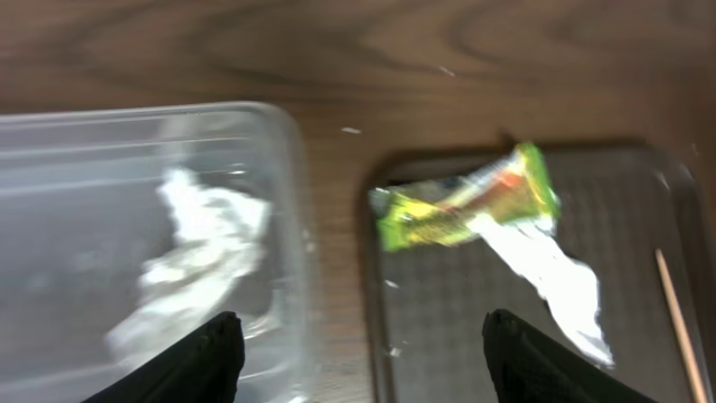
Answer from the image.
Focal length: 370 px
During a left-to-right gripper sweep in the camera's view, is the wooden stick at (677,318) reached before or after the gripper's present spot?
after
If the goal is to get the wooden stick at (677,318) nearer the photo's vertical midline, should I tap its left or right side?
right
